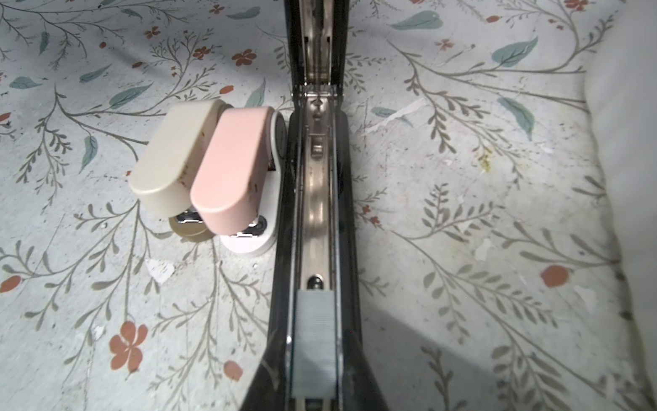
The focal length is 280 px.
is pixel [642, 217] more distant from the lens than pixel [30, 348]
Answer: no
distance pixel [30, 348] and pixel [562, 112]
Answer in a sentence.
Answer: The distance is about 10.8 inches.
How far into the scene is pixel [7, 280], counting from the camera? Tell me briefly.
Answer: 5.4 inches, roughly.
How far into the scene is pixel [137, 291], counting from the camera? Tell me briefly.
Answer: Somewhere near 5.1 inches.
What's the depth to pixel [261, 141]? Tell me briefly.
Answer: Close to 4.1 inches.
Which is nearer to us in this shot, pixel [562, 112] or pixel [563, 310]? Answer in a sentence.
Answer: The closer one is pixel [563, 310].
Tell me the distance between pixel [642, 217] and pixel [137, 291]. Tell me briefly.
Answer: ~7.9 inches
